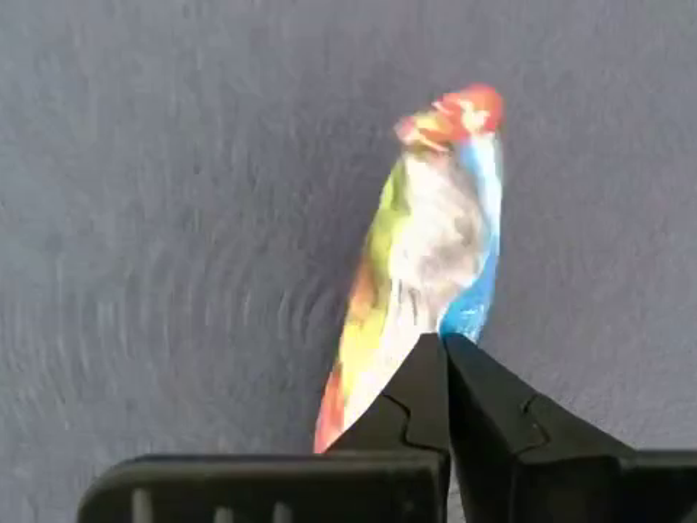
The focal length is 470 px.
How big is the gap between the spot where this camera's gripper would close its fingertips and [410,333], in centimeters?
1.0

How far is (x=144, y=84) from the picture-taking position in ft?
0.399

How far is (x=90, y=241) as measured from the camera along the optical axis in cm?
12.6

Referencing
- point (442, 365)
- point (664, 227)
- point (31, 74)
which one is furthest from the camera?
point (664, 227)

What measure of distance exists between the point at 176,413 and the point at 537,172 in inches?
4.90

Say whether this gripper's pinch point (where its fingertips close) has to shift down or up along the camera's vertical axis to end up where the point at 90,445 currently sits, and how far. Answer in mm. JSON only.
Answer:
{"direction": "down", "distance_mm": 30}

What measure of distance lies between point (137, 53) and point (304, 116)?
0.139ft

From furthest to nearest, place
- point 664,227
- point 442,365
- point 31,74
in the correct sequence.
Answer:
point 664,227 → point 31,74 → point 442,365

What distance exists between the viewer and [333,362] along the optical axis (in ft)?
0.450

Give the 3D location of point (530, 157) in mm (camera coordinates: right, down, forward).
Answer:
(54, -30, 133)

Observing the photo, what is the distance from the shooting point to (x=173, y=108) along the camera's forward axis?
4.85 inches

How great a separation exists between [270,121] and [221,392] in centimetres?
7.6

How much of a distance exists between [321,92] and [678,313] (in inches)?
5.27

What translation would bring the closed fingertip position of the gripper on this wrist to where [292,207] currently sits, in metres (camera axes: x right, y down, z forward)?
(-0.036, -0.035, 0.022)

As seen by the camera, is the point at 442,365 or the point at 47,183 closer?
the point at 442,365

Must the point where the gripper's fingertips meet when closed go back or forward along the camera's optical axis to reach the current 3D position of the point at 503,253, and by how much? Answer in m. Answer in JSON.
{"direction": "forward", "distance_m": 0.029}

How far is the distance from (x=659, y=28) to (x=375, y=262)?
0.361 feet

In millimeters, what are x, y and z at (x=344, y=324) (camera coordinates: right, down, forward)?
(-1, 18, 135)

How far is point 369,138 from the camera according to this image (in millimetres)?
129

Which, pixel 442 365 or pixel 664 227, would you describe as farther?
pixel 664 227

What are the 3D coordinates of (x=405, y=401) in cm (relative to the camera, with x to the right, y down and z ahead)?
(0.9, 2.1, 7.1)

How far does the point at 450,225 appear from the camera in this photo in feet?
0.387

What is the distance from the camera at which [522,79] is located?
0.130 m

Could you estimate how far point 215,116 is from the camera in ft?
0.408

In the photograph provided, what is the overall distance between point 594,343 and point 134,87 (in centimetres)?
15.1

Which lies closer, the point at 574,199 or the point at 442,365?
the point at 442,365

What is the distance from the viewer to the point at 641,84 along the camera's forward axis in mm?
133
